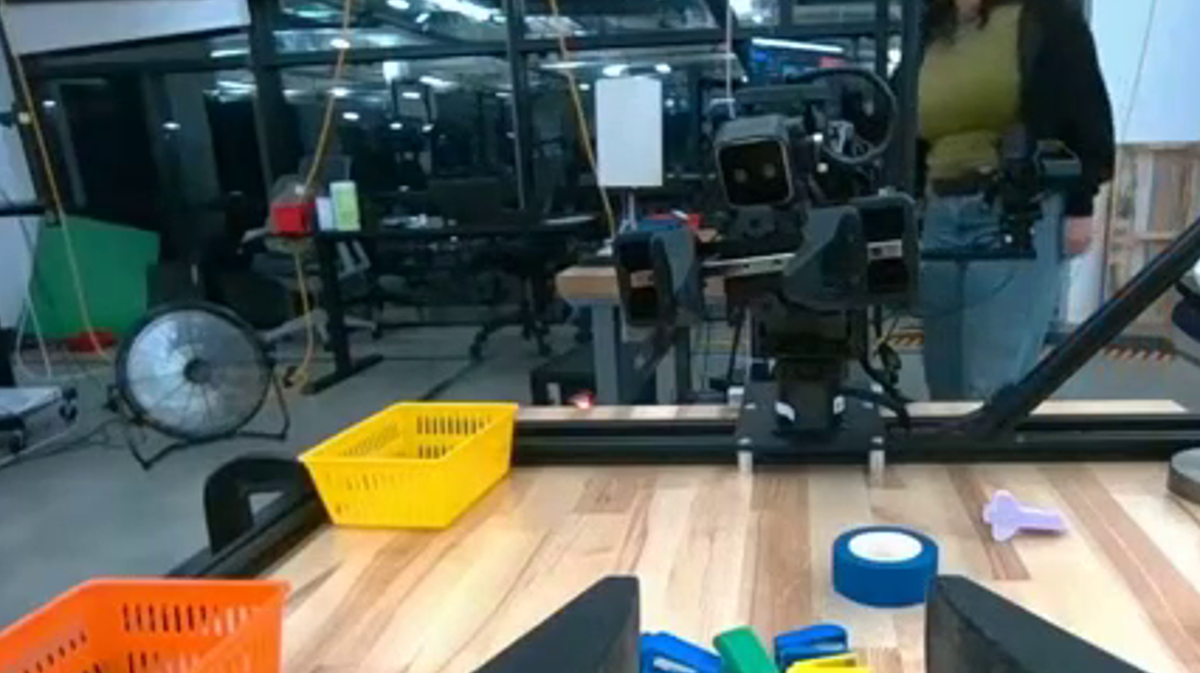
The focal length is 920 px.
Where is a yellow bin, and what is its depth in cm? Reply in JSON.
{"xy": [407, 468], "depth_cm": 64.0}
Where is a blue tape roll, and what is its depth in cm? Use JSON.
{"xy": [883, 556], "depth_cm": 53.6}
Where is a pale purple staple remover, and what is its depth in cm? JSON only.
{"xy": [1015, 519], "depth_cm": 62.1}
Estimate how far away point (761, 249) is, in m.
0.557
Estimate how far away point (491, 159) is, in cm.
454.5
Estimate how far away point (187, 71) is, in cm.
453.5
